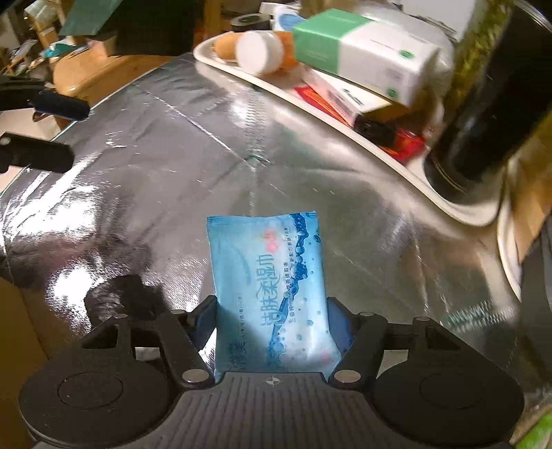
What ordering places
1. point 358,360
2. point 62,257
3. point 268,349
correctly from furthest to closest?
1. point 62,257
2. point 268,349
3. point 358,360

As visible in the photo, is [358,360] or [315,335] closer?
[358,360]

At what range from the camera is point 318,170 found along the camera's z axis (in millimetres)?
213

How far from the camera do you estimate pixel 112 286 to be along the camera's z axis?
0.449ft

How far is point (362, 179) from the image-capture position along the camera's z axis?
8.29 inches

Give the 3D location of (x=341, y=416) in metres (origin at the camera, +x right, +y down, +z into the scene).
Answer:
(0.014, 0.036, 0.043)

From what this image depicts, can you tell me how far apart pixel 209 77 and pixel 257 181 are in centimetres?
18.3

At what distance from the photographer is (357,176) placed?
212 millimetres

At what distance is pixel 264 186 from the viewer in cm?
20.5

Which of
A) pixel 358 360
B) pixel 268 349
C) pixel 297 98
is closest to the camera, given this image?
pixel 358 360

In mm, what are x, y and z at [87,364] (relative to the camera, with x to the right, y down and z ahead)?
(-50, 33, 50)

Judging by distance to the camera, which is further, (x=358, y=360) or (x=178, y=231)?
(x=178, y=231)

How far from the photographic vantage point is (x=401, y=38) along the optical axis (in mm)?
165

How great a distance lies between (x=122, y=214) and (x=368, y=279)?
0.665 feet

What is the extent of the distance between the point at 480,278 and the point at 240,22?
1.370ft

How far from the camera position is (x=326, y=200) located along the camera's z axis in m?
0.201

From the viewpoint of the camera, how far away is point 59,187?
0.205 m

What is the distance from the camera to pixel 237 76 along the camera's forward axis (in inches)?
10.79

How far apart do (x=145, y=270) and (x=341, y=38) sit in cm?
25.4

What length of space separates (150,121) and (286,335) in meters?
0.256

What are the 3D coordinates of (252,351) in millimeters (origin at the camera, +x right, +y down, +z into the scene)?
(-11, 56, 122)

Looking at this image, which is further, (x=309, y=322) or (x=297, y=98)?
(x=297, y=98)

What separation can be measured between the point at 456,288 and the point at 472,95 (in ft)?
0.509
